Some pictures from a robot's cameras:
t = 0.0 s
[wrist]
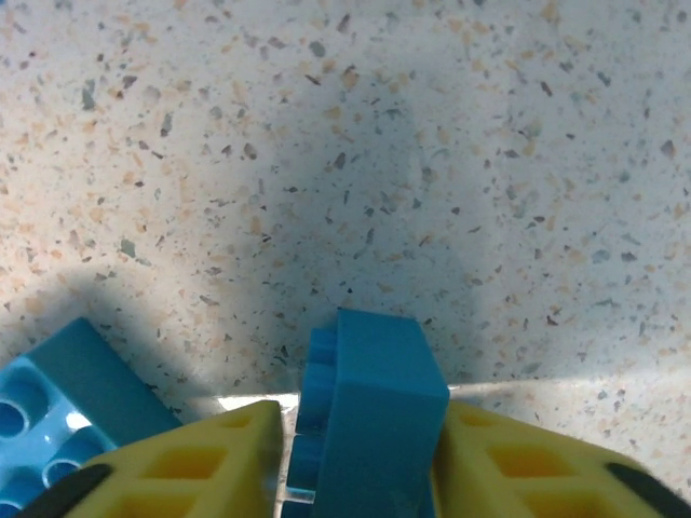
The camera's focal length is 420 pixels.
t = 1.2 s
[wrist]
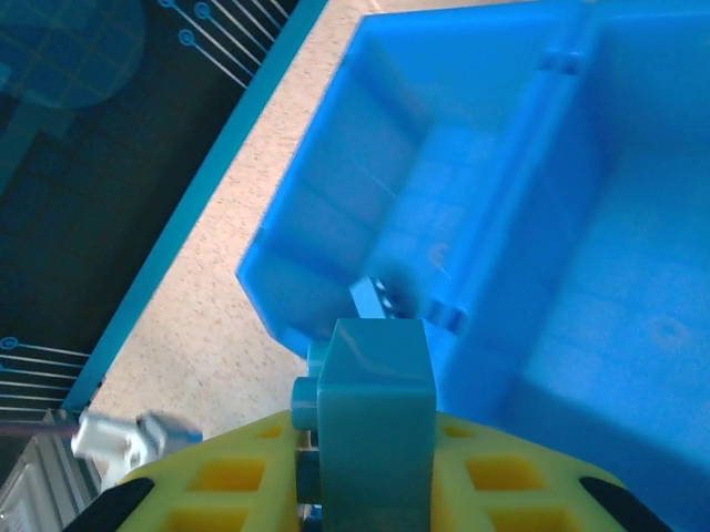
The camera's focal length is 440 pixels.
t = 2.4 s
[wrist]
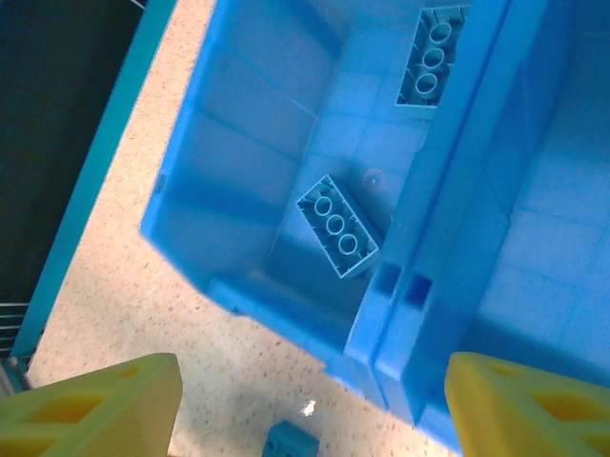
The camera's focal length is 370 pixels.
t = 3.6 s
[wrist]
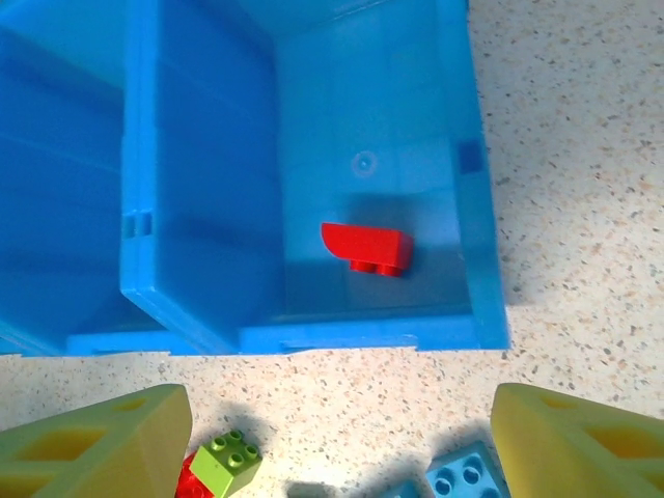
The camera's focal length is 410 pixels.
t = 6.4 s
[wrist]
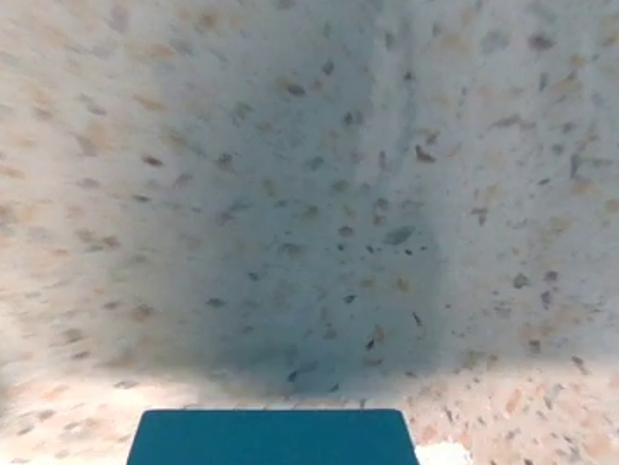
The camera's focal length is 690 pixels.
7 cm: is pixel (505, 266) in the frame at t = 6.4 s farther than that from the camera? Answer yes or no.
yes
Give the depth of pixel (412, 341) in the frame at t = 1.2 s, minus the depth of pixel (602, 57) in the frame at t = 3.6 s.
-13.2 cm
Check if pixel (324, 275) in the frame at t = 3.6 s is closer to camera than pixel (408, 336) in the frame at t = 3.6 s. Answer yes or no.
no
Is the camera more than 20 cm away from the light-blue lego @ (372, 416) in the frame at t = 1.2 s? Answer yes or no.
no
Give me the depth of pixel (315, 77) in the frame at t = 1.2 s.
50.0 cm
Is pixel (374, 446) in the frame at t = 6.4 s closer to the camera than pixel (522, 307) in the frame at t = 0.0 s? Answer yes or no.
yes
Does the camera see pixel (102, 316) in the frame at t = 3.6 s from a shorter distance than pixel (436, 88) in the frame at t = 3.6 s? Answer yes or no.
no
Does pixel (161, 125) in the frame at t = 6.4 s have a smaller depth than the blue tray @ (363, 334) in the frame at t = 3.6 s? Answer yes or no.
yes
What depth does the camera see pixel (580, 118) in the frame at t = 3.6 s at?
21.7 cm
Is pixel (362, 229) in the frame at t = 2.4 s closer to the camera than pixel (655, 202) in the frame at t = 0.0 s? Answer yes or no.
no
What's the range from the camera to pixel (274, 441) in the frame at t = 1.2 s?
7.4 cm
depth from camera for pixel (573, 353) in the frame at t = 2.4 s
18.9 cm
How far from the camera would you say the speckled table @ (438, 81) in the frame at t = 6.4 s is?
10.2 cm
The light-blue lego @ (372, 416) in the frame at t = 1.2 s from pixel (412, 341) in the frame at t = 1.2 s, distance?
1.9 cm
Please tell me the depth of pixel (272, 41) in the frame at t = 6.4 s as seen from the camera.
9.9 cm
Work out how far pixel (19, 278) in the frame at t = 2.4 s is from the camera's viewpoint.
49.8 cm
